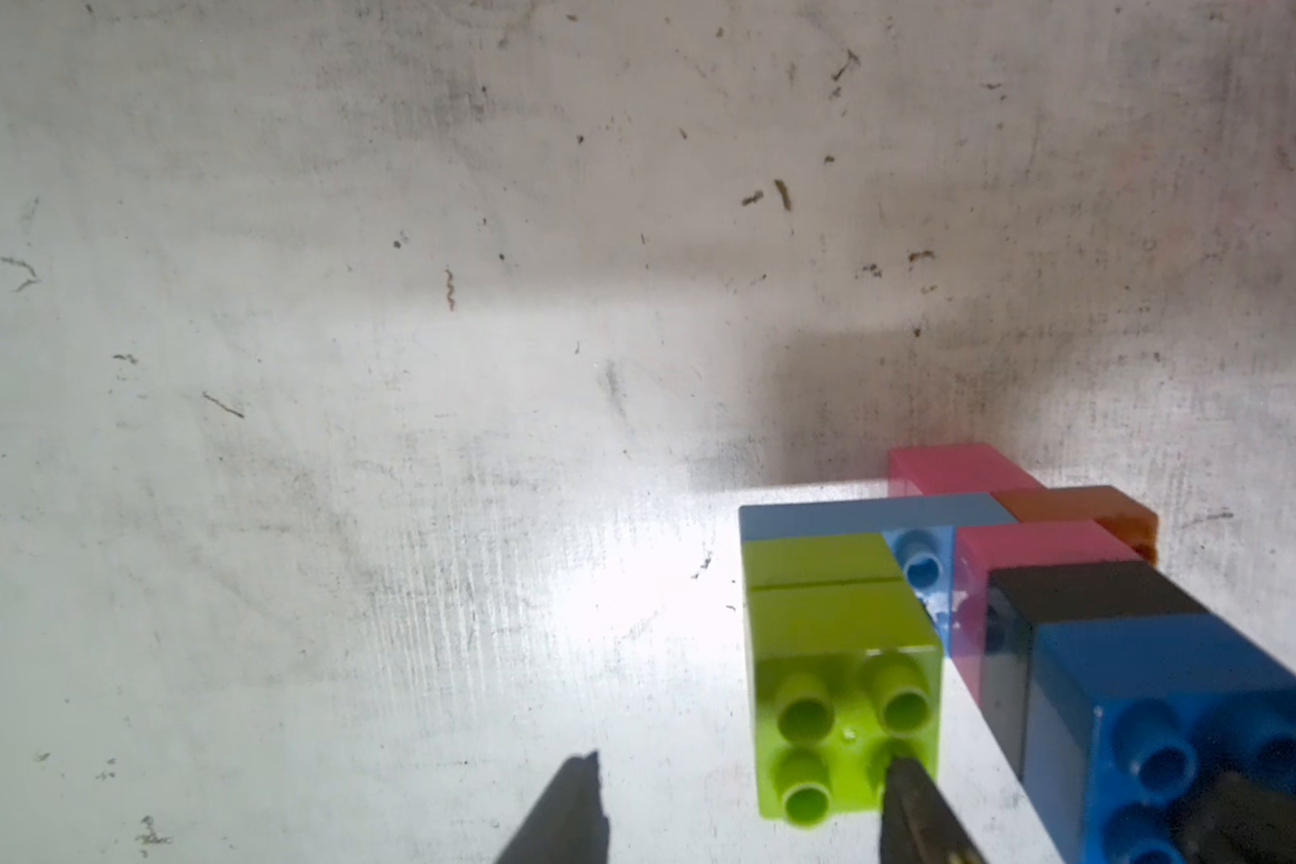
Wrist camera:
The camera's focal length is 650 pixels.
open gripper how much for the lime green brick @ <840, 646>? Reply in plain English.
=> That'd be about 0.031 m.
